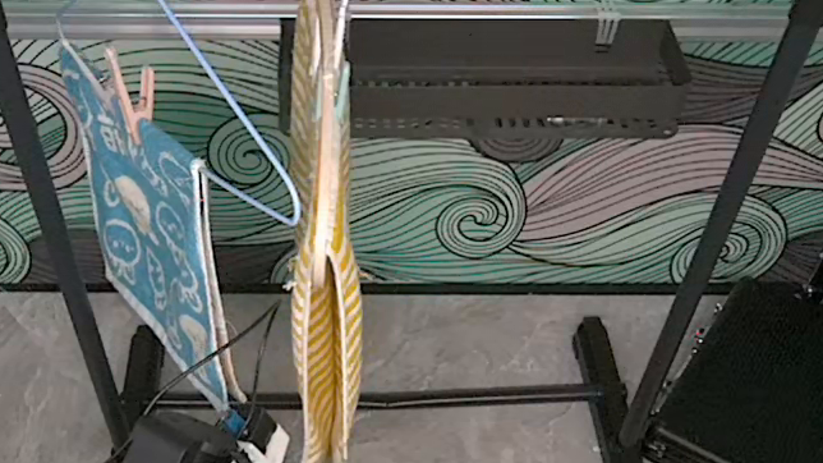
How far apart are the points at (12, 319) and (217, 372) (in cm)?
56.2
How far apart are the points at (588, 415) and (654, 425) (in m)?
0.109
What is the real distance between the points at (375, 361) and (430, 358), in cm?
6.9
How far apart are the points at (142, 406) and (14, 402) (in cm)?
17.0
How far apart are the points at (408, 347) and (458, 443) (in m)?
0.158
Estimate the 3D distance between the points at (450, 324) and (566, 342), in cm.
14.9
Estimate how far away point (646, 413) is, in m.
0.983
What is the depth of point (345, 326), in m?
0.631
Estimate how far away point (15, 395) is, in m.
1.126
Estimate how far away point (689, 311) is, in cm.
86.5
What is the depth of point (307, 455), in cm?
75.6
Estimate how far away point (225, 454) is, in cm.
59.1
